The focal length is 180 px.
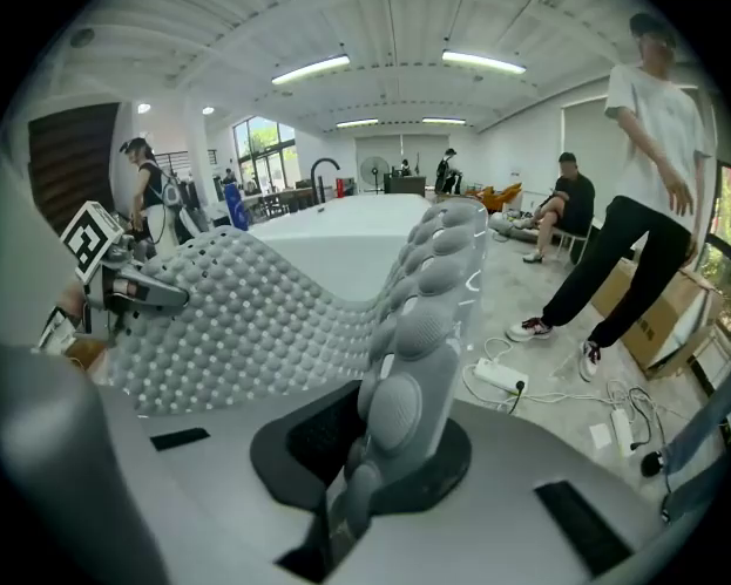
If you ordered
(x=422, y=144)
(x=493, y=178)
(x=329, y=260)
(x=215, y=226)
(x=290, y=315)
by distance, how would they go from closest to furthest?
(x=290, y=315) → (x=329, y=260) → (x=215, y=226) → (x=493, y=178) → (x=422, y=144)

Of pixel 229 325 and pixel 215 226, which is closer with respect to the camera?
pixel 229 325

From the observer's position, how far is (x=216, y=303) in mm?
222

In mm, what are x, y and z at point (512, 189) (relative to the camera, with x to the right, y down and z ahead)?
(3070, -2177, 2766)

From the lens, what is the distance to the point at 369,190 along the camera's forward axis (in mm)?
6349

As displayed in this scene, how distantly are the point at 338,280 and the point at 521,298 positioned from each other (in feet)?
4.269

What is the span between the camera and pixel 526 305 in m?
0.938

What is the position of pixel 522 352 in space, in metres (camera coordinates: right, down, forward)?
(0.758, 0.289, 0.663)

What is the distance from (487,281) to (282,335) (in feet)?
4.730

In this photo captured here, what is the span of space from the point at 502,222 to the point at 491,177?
357.9cm

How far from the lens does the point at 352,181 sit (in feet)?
20.059

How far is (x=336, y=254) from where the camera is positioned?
1.302 ft

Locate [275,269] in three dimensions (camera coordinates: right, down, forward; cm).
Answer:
(-16.6, -4.3, 30.4)

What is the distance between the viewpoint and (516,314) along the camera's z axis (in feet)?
2.894

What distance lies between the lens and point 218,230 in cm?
25.9

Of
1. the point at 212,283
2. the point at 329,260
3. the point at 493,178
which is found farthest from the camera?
the point at 493,178

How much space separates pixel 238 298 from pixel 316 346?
0.157m

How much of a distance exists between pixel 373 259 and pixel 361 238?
2.06 inches

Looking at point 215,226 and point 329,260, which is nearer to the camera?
point 329,260

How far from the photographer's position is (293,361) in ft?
0.900

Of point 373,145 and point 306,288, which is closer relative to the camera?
point 306,288

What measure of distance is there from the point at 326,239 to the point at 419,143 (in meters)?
7.362

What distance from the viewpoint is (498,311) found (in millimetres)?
929
